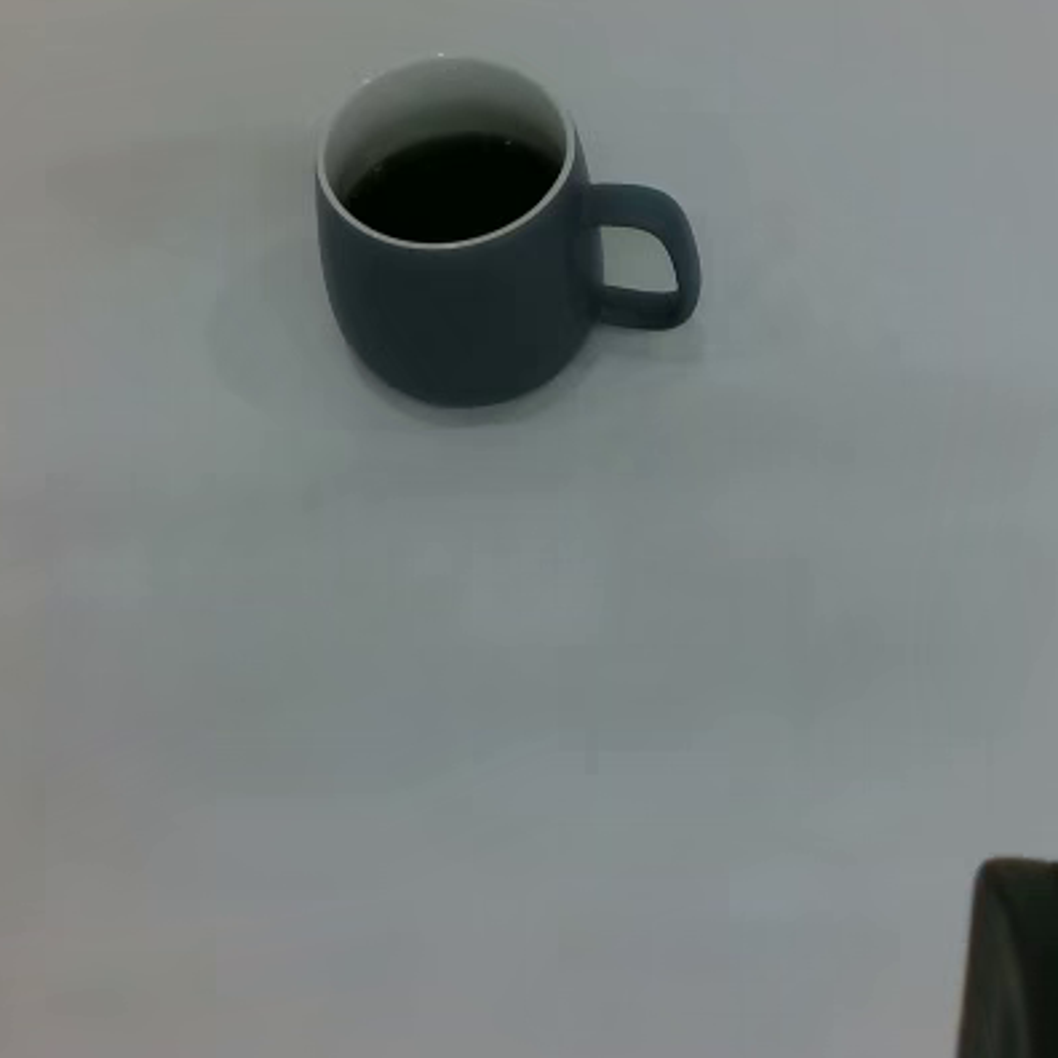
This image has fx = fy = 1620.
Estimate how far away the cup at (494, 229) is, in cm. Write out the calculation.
Physical size ≈ 11.3 cm
Opposite edges: (421, 63), (556, 371)
Apparent size = √((556 - 421)² + (371 - 63)²) = 336 px
Depth = focal length · physical size / apparent size = 1620 · 11.3 / 336 = 54.5 cm
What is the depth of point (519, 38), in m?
0.651
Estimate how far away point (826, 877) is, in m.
0.484
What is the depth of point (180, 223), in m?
0.604
